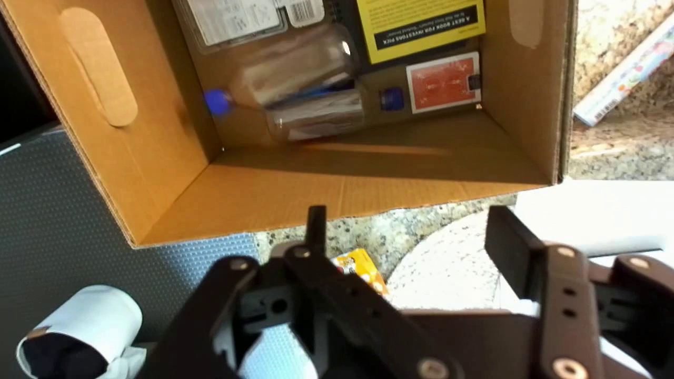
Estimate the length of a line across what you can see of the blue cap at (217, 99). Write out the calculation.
Physical span ~ 3.7 cm
Edges: (214, 89), (222, 115)
Apparent span = sqrt((222 - 214)**2 + (115 - 89)**2) = 27 px
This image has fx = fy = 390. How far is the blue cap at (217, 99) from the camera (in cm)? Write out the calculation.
Depth = focal length * physical span / apparent span = 390 * 3.7 / 27 = 53.4 cm
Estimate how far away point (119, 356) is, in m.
1.906
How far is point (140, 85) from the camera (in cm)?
41.5
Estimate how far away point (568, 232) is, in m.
0.501
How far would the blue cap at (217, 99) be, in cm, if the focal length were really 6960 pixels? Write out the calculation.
Depth = focal length * physical span / apparent span = 6960 * 3.7 / 27 = 953.8 cm
